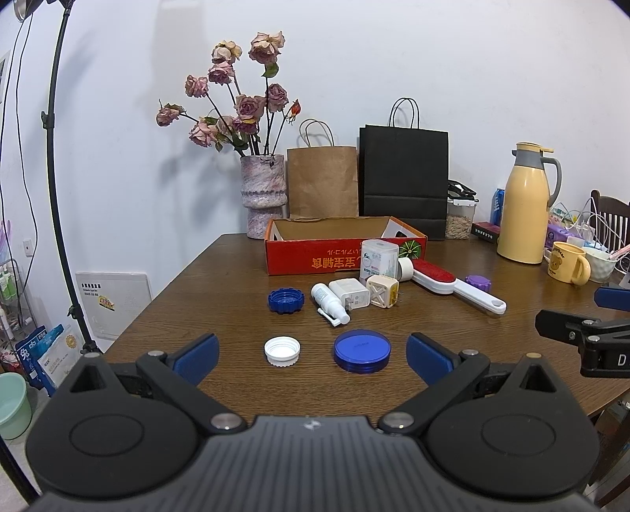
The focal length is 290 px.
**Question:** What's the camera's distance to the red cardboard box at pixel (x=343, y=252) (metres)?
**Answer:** 0.567 m

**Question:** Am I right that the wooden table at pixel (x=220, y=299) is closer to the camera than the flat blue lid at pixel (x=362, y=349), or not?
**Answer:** no

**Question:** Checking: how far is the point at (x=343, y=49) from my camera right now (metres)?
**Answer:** 0.743 m

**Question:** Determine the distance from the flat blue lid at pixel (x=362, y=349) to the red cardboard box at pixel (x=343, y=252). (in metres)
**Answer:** 0.271 m

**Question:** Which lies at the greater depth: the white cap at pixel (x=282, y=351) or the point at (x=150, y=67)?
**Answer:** the point at (x=150, y=67)

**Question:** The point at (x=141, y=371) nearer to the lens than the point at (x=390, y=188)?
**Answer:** yes

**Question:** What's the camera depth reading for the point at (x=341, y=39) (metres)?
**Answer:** 0.730 m

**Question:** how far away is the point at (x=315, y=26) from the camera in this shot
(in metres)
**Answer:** 0.715 m

